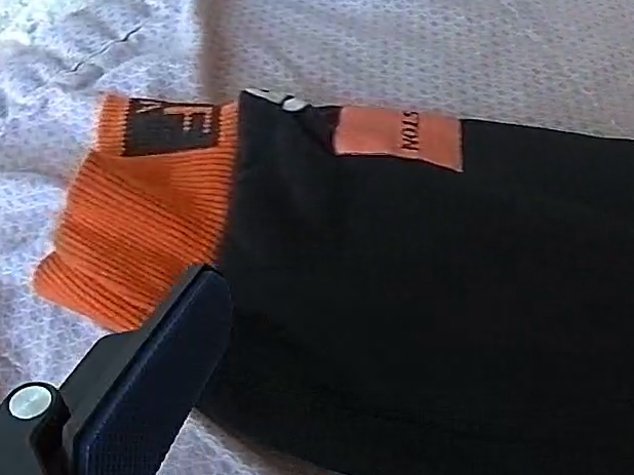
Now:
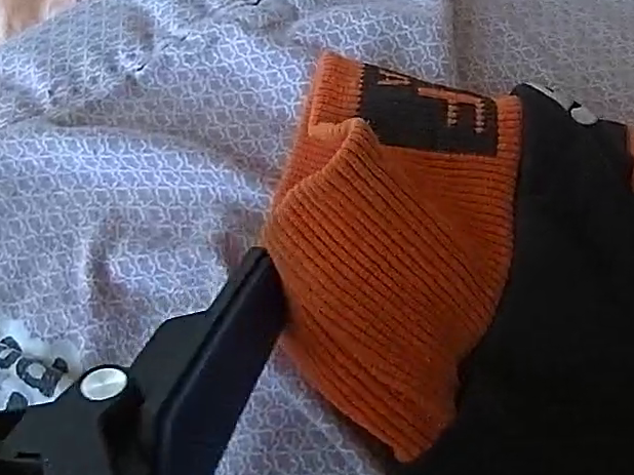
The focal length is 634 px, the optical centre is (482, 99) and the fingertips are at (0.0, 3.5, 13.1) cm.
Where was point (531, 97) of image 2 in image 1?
[246, 99]
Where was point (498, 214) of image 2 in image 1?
[218, 187]
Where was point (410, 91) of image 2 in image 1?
[160, 112]
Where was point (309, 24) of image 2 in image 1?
[107, 78]
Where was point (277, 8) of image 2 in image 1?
[87, 70]
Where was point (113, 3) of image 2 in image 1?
out of view
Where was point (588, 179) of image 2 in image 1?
[290, 151]
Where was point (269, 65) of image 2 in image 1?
[83, 112]
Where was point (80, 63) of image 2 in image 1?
out of view
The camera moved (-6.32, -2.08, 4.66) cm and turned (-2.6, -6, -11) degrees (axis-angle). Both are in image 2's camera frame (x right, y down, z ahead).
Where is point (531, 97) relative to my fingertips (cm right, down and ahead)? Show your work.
Match in image 1: (246, 99)
Lens distortion: small
With the camera's turn undone = (246, 99) rotated by (2.6, 6, 11) degrees = (325, 33)
Disparity in x = 325 - 531 = -206 px
Pixels from centre = 325 - 482 = -157 px
Depth = (focal length * move right - pixels from centre * move ahead) / disparity = (634 * (-6.32) - (-157) * 4.66) / (-206) = (-4006.88 - (-731.62)) / (-206) = -3275.26 / (-206) = 15.9 cm
Right of the camera = (x - centre x) * depth / focal length = (531 - 482) * 15.9 / 634 = 1.2 cm
Down from the camera = (y - centre y) * depth / focal length = (97 - 99) * 15.9 / 634 = -0.1 cm
From the fingertips = (right, down, depth) - fingertips = (1.2, -0.1, 15.9) - (0.0, 3.5, 13.1) = (1.2, -3.6, 2.8) cm
If I closed now, would that point be between the fingertips? no
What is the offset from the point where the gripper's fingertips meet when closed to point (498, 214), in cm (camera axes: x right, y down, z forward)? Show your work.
Match in image 1: (218, 187)
Lens distortion: too large to triangulate
Depth ≈ 13.2 cm
Right of the camera = (x - centre x) * depth / focal length = (498 - 482) * 13.2 / 634 = 0.3 cm
Down from the camera = (y - centre y) * depth / focal length = (214 - 99) * 13.2 / 634 = 2.4 cm
From the fingertips = (right, down, depth) - fingertips = (0.3, 2.4, 13.2) - (0.0, 3.5, 13.1) = (0.3, -1.1, 0.1) cm
If I closed now, would that point be between the fingertips? yes
